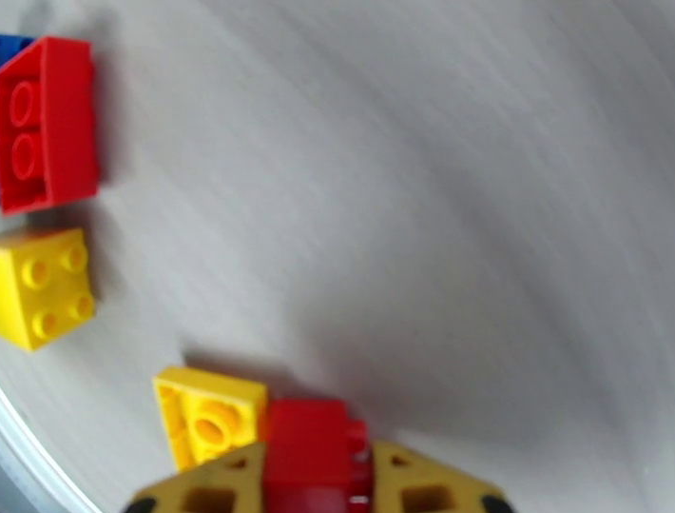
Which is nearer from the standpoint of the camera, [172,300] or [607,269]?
[607,269]

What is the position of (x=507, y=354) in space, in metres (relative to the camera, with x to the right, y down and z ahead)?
(0.042, 0.024, 0.089)

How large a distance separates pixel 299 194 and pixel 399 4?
50 millimetres

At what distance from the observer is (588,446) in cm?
9.0

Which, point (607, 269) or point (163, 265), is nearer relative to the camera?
point (607, 269)

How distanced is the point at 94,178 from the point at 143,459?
113 mm

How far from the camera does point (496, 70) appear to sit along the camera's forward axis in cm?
7.3

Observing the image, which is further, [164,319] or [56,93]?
[164,319]

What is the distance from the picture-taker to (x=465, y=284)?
0.09 meters

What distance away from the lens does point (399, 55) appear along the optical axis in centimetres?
7.7

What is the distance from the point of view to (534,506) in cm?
9.9

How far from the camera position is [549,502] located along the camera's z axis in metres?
0.10

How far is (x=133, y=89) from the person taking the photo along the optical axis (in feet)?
0.30

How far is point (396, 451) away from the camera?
81 millimetres

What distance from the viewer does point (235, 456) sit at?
77 millimetres

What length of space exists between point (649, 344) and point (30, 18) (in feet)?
0.77

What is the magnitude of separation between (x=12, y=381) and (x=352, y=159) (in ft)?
0.69

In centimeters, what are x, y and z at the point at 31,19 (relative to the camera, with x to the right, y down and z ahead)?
(-11.7, -9.3, 9.2)

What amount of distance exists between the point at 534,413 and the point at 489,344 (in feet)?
0.09

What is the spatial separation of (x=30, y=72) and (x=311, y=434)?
133 millimetres

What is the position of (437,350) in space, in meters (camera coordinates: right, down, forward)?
(0.024, 0.023, 0.093)
